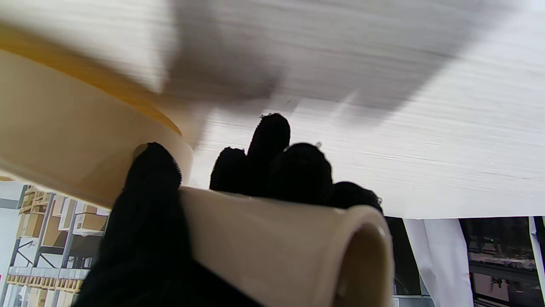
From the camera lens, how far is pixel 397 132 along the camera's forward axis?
0.134m

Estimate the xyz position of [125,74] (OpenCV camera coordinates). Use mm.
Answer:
(-65, -39, 108)

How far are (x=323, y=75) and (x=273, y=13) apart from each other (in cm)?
3.4

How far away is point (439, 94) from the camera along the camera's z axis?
0.095m

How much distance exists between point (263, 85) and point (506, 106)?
0.105 metres

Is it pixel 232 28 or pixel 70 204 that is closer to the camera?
pixel 232 28

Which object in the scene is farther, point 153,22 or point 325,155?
point 325,155

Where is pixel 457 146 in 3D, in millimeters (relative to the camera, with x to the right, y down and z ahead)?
(120, -8, 143)

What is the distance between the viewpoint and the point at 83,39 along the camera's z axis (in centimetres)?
8.8

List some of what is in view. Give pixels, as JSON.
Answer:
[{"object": "dustpan", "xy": [77, 140]}]

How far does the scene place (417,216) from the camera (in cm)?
56.5

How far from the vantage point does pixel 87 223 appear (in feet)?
2.329

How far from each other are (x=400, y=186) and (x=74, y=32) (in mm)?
301

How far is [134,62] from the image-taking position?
9.8 centimetres

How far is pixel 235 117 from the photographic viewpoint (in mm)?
139

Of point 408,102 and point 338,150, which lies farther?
point 338,150

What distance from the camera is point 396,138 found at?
0.142 m

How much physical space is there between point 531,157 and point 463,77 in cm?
12.1
